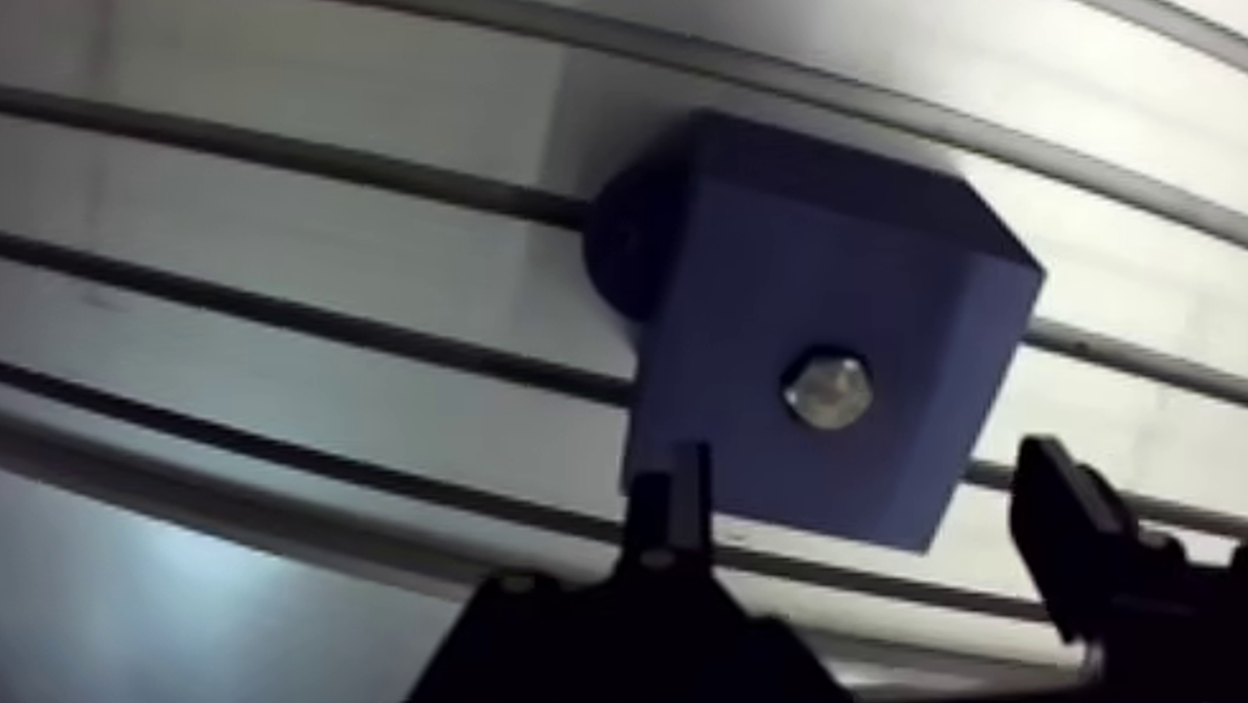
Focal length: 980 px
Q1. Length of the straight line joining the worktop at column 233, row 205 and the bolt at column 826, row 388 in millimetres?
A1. ~179 millimetres

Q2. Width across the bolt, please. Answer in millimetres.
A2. ~17 millimetres

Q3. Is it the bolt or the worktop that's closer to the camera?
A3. the bolt

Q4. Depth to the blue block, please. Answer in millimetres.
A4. ~194 millimetres

